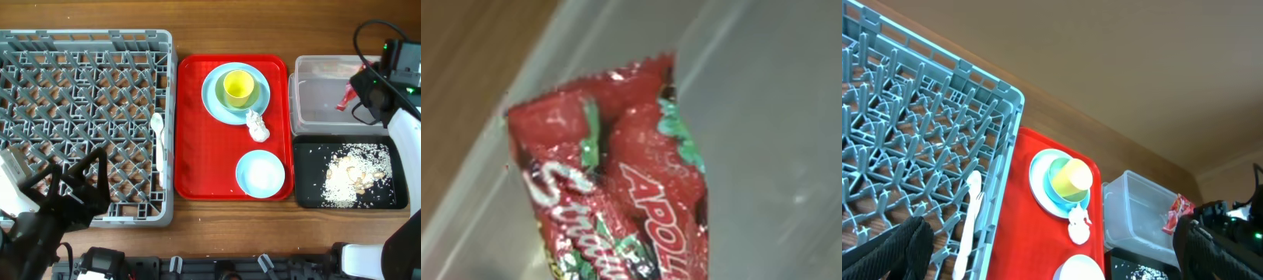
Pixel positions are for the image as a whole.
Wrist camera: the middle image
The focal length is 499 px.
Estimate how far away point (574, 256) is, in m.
0.10
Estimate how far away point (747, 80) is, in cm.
25.2
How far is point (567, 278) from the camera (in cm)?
10.5
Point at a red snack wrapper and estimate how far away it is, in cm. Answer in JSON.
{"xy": [616, 239], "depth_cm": 10.2}
